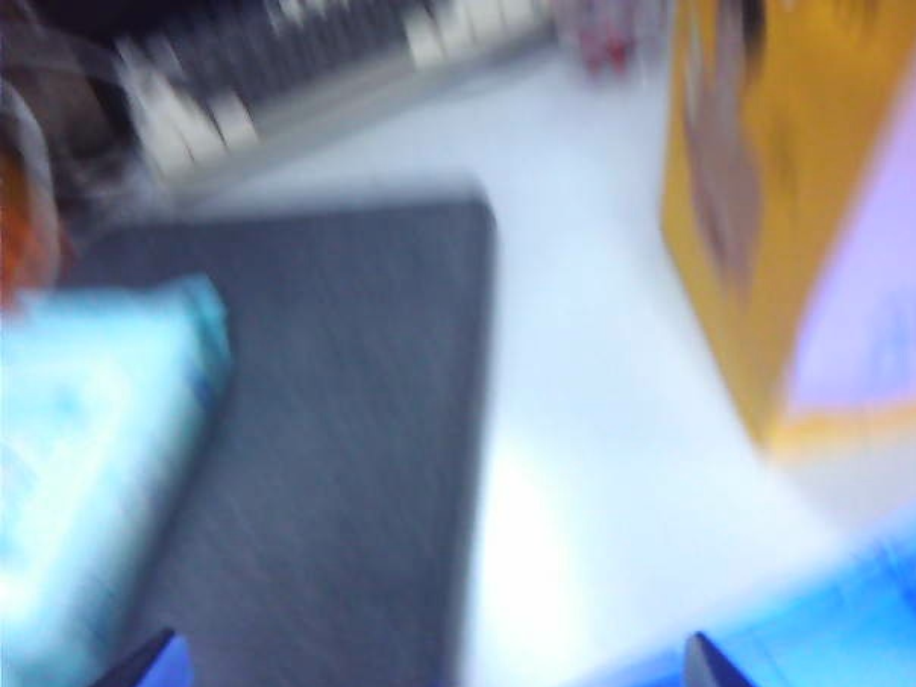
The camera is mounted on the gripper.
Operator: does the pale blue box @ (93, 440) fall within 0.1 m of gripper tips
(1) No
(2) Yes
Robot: (1) No
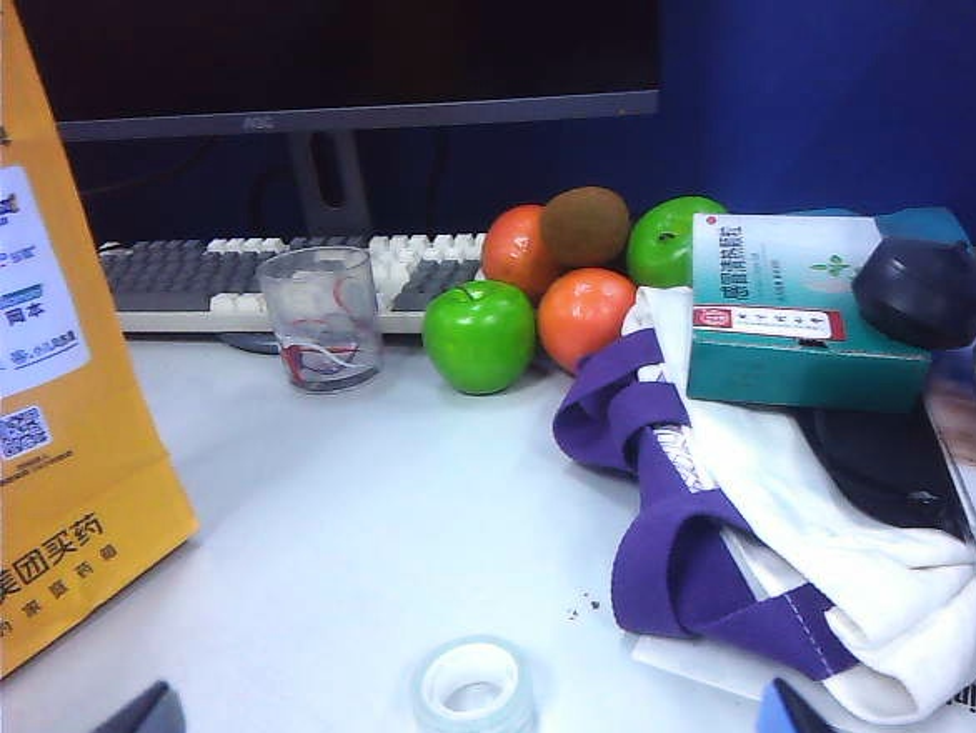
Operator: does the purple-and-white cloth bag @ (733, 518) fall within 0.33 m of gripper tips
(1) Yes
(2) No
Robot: (1) Yes
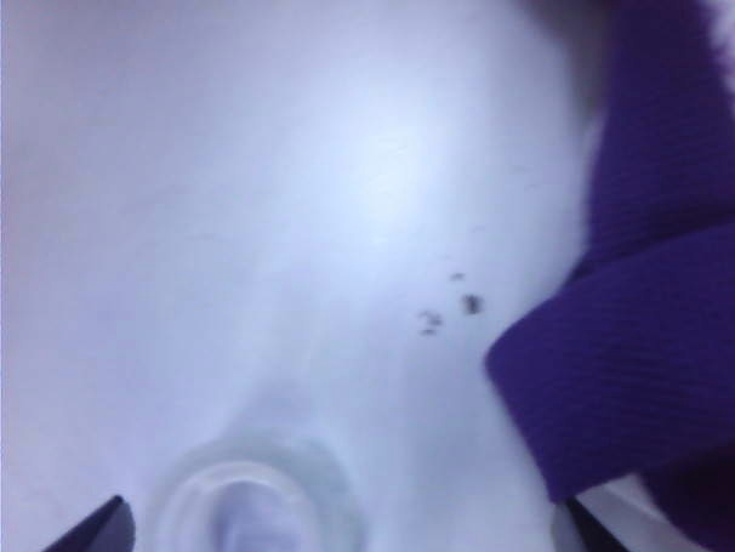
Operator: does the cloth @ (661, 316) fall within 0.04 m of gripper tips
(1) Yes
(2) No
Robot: (2) No
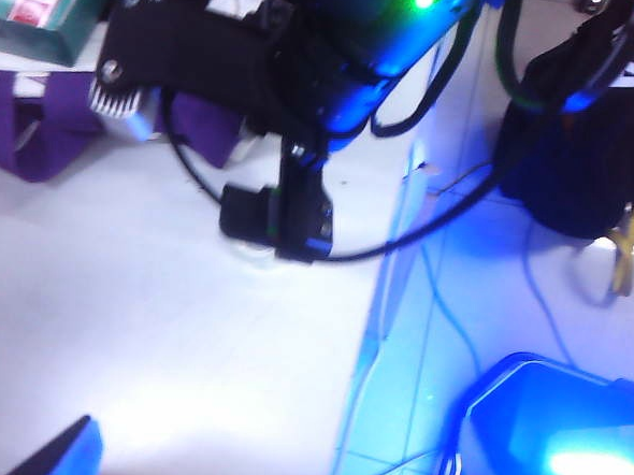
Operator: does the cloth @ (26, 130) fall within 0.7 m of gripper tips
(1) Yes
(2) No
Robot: (1) Yes
